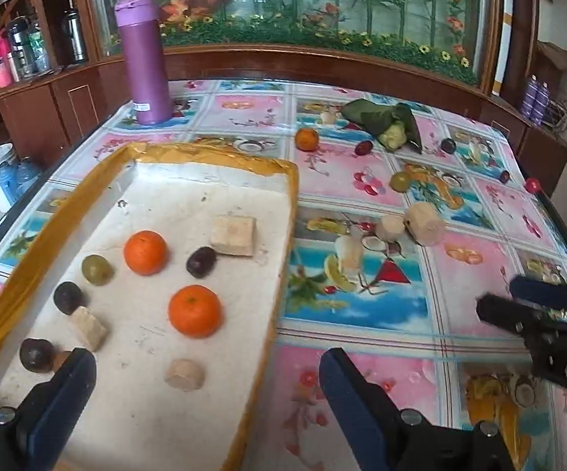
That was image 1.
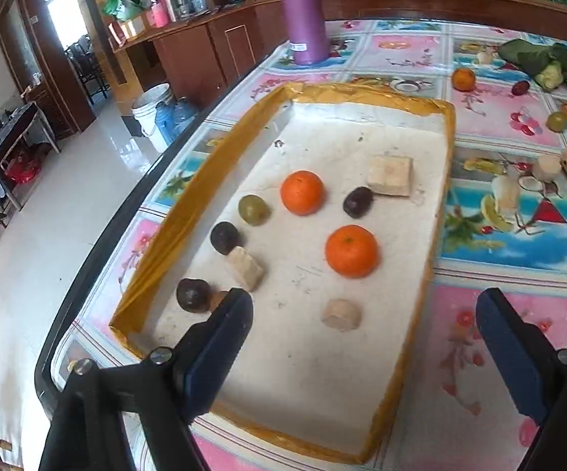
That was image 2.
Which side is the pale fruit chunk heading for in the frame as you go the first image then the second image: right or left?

right

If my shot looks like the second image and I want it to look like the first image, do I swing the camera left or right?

right

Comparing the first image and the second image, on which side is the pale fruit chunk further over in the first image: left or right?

left

